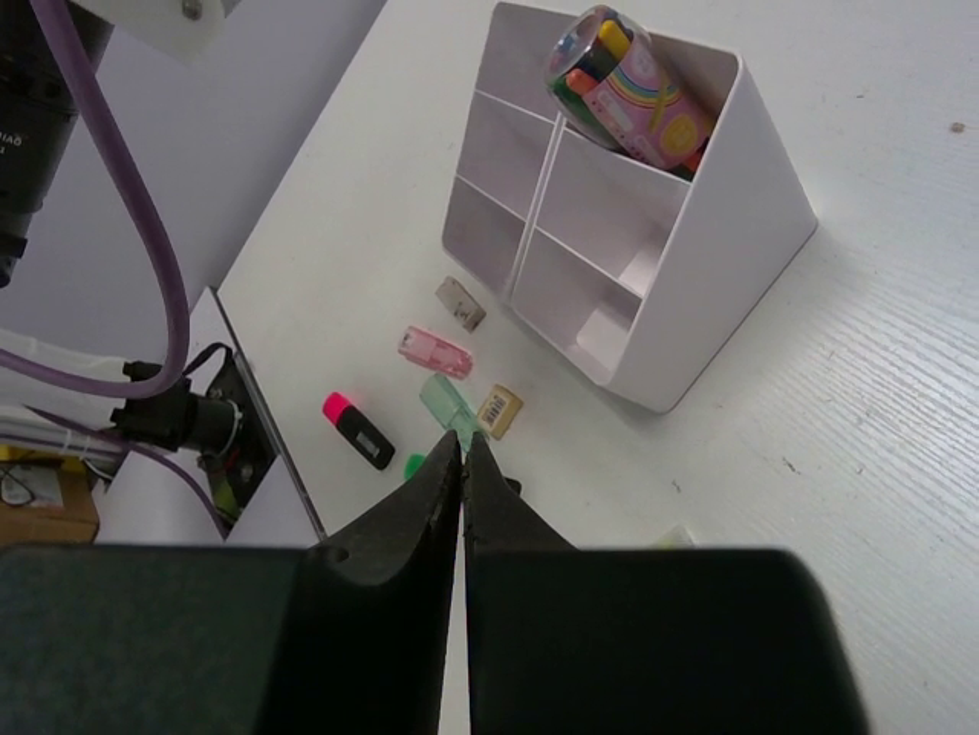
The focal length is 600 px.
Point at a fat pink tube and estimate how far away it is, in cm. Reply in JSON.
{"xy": [630, 84], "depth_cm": 26.2}
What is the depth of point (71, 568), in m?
0.033
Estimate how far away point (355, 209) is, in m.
0.672
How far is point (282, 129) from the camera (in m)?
0.831
